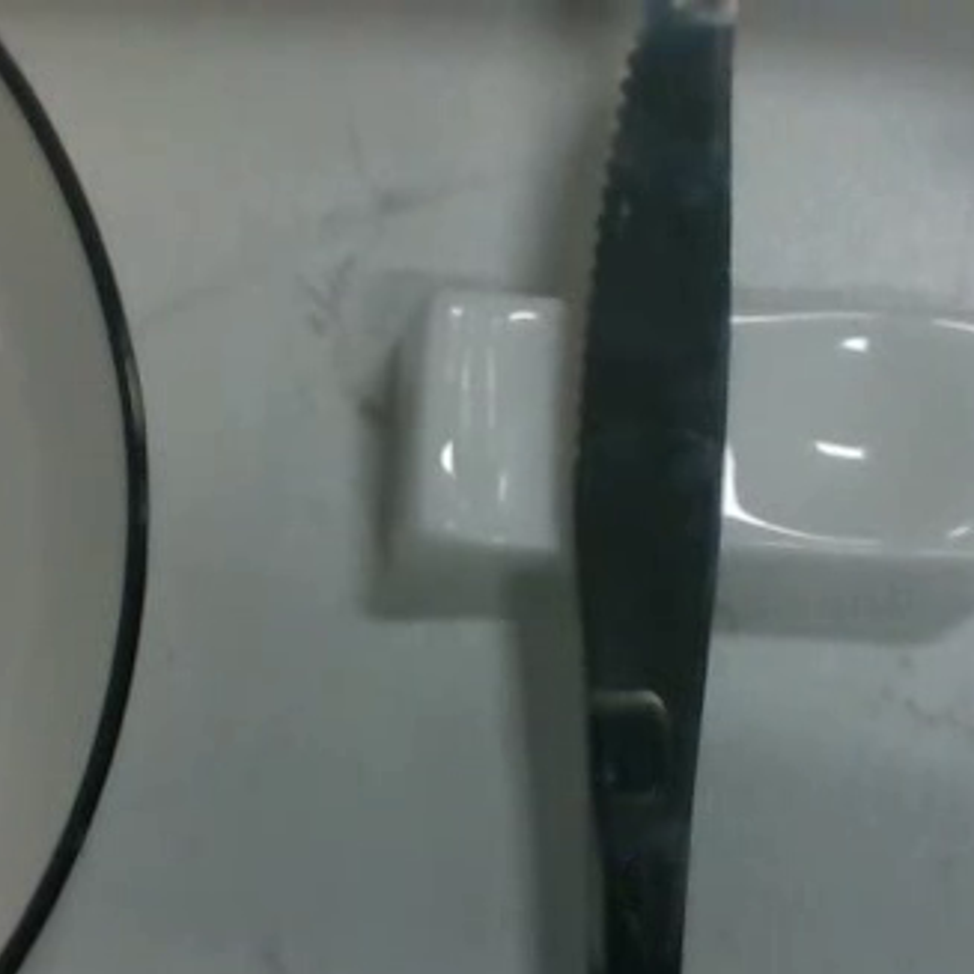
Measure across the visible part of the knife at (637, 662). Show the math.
Real size ≈ 1.3 cm
Endpoints: (584, 659), (706, 666)
Size in the image = sqrt((706 - 584)^2 + (666 - 659)^2) = 122 px
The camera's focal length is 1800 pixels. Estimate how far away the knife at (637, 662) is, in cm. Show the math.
Distance = focal length * real size / size in the image = 1800 * 1.3 / 122 = 19.2 cm
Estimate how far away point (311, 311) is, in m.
0.215
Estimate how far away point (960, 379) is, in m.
0.200
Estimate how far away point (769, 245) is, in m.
0.217
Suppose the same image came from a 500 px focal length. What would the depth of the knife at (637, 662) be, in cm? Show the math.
Distance = focal length * real size / size in the image = 500 * 1.3 / 122 = 5.3 cm
